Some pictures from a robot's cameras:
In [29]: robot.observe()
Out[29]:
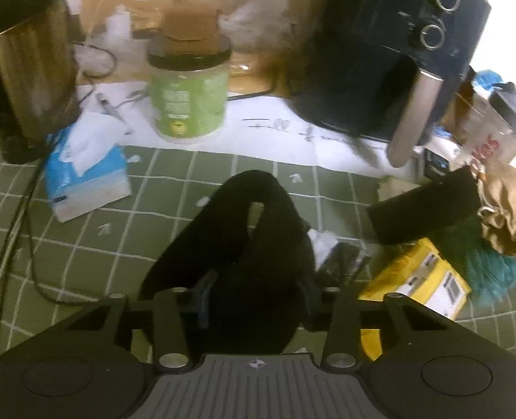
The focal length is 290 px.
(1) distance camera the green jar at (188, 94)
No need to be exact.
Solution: approx. 291 millimetres
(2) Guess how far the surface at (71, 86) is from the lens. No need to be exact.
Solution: approx. 298 millimetres
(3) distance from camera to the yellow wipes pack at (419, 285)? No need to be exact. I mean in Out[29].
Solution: approx. 211 millimetres
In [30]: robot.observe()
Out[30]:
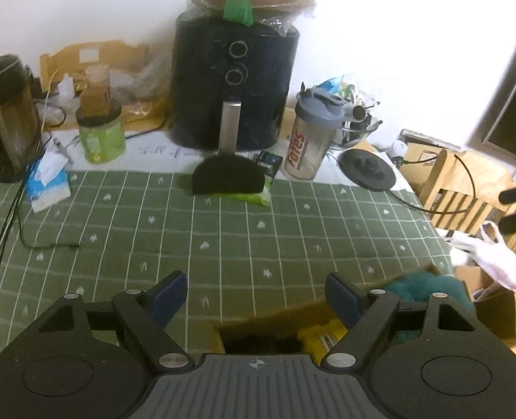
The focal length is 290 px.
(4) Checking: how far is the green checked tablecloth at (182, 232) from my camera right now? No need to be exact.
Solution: approx. 442 millimetres
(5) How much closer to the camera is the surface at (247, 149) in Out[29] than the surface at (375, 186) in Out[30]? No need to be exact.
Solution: 251 millimetres
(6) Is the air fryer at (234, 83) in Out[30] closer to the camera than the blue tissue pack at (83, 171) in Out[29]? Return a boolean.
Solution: false
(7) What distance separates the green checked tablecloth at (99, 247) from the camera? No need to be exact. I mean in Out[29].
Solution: approx. 241 millimetres
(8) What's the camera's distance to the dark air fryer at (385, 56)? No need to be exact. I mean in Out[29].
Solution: approx. 275 millimetres
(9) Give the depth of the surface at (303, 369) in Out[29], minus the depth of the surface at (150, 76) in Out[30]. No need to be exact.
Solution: -594 millimetres
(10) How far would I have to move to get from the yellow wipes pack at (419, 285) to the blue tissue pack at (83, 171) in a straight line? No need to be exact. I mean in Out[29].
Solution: approx. 337 millimetres
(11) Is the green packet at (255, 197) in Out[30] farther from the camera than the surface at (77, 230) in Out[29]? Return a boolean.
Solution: true
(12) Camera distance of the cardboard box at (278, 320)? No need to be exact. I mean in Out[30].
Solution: approx. 223 millimetres
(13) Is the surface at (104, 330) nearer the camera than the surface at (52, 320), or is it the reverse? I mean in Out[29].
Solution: the surface at (104, 330)
